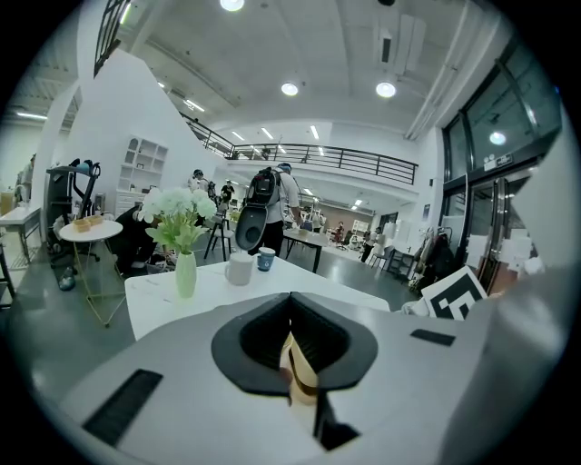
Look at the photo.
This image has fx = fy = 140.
Prompt: For this image, determine the depth of point (356,291). Roughly is fine. Don't use digits.
Response: fifty-five centimetres

Prompt: What depth would a depth sensor at the camera report for point (356,143)? Roughly is fine. Don't use digits.
Response: three hundred eighty-six centimetres

Prompt: Relative to point (380,150), how far back does point (262,165) sit? Roughly is fine. Don't use digits.
Response: one hundred twenty centimetres

Prompt: Given 700 centimetres, is point (276,105) nearer the camera than that?
Response: yes

Prompt: distance from camera to point (383,262)? Roughly is fine. Don't use digits.
Response: three hundred sixty-four centimetres

Prompt: Does point (231,109) fall at a range of less than 800 centimetres from the camera?
Response: yes

Prompt: If you stretched a string from point (383,262) straight to point (356,291), how long would it be? Roughly is fine. Don't use digits.
Response: four hundred fourteen centimetres

